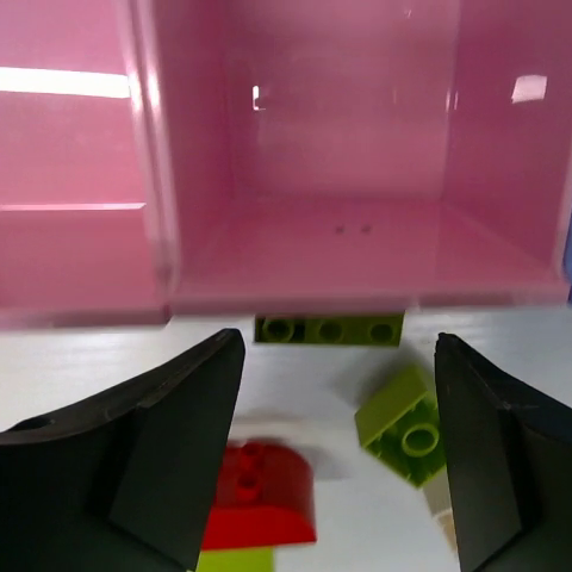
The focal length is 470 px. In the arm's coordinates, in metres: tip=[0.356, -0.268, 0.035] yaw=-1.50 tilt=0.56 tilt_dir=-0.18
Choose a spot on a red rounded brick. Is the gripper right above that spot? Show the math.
Red rounded brick: pixel (257, 495)
Spot straight below the gripper: (332, 342)
Gap right in the image ≈ -0.027 m
Gap up in the image ≈ -0.054 m
Image right, in the arm's axes = (cos(yaw), sin(yaw)) = (cos(-1.50), sin(-1.50)) = (0.071, -0.997)
Image up, in the arm's axes = (-sin(yaw), cos(yaw)) = (0.997, 0.071)
Move = gap right * image right + gap up * image up = -0.027 * (0.071, -0.997) + (-0.054) * (0.997, 0.071) = (-0.056, 0.023) m
New position = tip + move = (0.356, -0.268) + (-0.056, 0.023) = (0.300, -0.245) m
Length of the move = sqrt((-0.056)^2 + 0.023^2) = 0.061 m
Lined up (within 0.02 m)? 0.061 >= 0.02, so no
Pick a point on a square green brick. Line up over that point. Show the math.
Square green brick: pixel (410, 428)
Spot straight below the gripper: (332, 342)
Gap right in the image ≈ 0.027 m
Gap up in the image ≈ -0.034 m
Image right, in the arm's axes = (cos(yaw), sin(yaw)) = (cos(-1.50), sin(-1.50)) = (0.071, -0.997)
Image up, in the arm's axes = (-sin(yaw), cos(yaw)) = (0.997, 0.071)
Move = gap right * image right + gap up * image up = 0.027 * (0.071, -0.997) + (-0.034) * (0.997, 0.071) = (-0.032, -0.029) m
New position = tip + move = (0.356, -0.268) + (-0.032, -0.029) = (0.324, -0.297) m
Length of the move = sqrt((-0.032)^2 + (-0.029)^2) = 0.043 m
Lined up to begin with (within 0.02 m)? 0.043 >= 0.02, so no
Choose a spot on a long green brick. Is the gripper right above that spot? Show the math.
Long green brick: pixel (329, 329)
Spot straight below the gripper: (332, 342)
Gap right in the image ≈ -0.002 m
Gap up in the image ≈ 0.005 m
Image right, in the arm's axes = (cos(yaw), sin(yaw)) = (cos(-1.50), sin(-1.50)) = (0.071, -0.997)
Image up, in the arm's axes = (-sin(yaw), cos(yaw)) = (0.997, 0.071)
Move = gap right * image right + gap up * image up = -0.002 * (0.071, -0.997) + 0.005 * (0.997, 0.071) = (0.005, 0.002) m
New position = tip + move = (0.356, -0.268) + (0.005, 0.002) = (0.361, -0.266) m
Length of the move = sqrt(0.005^2 + 0.002^2) = 0.005 m
Lined up (within 0.02 m)? 0.005 < 0.02, so yes
